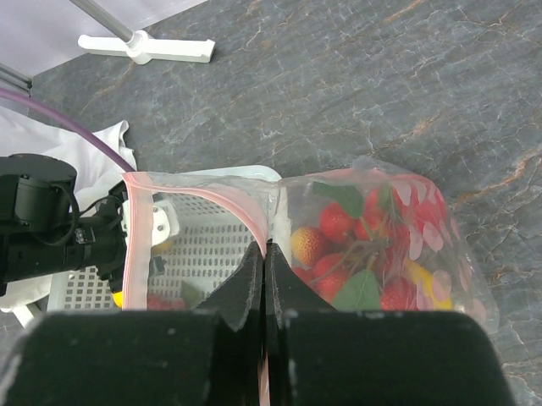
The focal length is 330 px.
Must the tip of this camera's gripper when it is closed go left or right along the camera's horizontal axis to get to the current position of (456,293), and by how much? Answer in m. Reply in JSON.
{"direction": "right", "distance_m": 0.181}

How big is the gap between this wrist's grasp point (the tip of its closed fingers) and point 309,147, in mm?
331

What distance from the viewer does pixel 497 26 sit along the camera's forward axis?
0.391 meters

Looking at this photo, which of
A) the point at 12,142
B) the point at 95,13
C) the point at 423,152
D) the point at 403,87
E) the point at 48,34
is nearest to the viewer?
the point at 423,152

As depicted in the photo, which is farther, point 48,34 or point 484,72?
point 48,34

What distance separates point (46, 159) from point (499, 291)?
46.9 cm

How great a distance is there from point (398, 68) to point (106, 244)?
42.0 centimetres

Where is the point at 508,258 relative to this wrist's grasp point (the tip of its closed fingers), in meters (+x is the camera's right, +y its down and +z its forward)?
(0.249, 0.036, 0.189)

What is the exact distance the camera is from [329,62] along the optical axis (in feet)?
1.560

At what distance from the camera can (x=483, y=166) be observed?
1.200 feet

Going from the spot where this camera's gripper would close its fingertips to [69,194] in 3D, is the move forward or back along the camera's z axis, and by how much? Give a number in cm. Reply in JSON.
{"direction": "forward", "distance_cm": 16.4}

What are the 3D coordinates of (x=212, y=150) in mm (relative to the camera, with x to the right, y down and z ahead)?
(-90, -86, 528)

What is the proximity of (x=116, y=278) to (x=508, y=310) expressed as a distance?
438 mm

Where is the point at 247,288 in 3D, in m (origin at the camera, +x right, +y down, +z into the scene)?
(-0.006, 0.024, 0.093)

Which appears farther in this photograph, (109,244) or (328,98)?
(328,98)

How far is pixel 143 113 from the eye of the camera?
2.011ft

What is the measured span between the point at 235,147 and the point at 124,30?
0.317 m

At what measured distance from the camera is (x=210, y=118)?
21.42 inches

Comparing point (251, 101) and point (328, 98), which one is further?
point (251, 101)

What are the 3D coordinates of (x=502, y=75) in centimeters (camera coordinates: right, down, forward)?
(26.9, -14.8, 37.7)

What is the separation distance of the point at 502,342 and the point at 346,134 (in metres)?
0.289

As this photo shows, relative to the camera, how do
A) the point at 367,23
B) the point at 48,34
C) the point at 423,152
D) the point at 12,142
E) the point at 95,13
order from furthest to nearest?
the point at 48,34, the point at 12,142, the point at 95,13, the point at 367,23, the point at 423,152

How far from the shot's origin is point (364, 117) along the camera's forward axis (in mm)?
435

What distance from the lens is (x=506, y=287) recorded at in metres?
0.334

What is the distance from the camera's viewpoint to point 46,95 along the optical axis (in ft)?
2.517

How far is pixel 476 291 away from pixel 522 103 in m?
0.215

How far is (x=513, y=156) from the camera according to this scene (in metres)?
0.356
